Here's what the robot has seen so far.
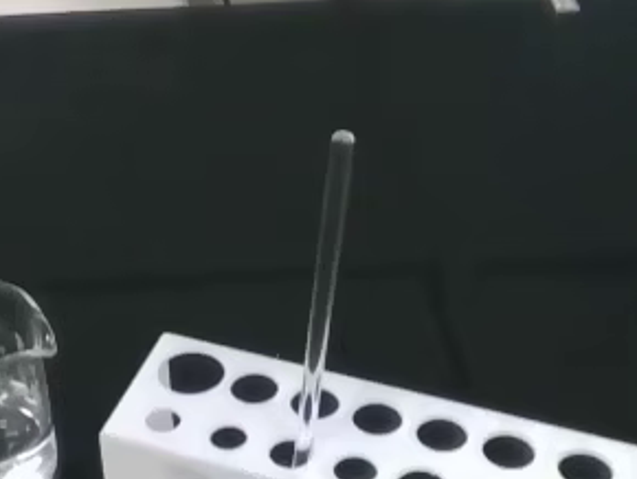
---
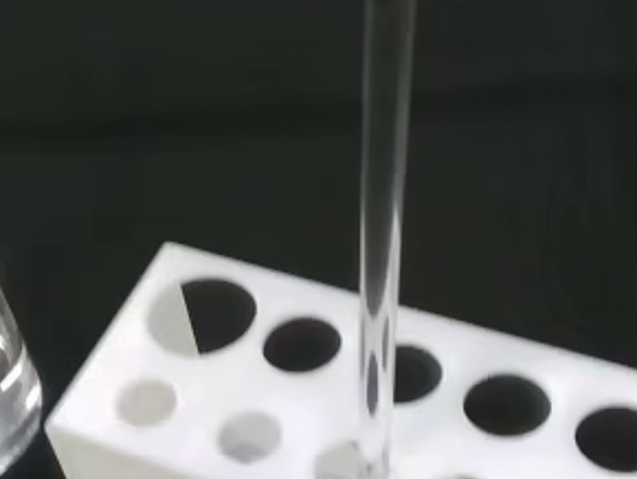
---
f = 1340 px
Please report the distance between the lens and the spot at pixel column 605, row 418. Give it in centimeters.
Looks like 36.2 cm.
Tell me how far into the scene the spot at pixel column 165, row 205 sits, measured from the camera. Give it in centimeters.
Roughly 52.7 cm.
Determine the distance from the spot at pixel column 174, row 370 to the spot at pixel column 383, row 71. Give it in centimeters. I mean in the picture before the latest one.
Best guess: 42.3 cm.
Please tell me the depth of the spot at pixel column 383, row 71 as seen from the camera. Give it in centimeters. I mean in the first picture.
It's 99.7 cm away.
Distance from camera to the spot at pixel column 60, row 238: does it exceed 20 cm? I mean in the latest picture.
yes
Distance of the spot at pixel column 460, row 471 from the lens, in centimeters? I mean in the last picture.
It's roughly 32.9 cm from the lens.
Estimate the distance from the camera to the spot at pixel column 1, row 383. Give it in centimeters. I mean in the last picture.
43.0 cm from the camera.
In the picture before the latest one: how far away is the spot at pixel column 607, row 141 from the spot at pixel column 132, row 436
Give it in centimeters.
Estimated: 46.9 cm.
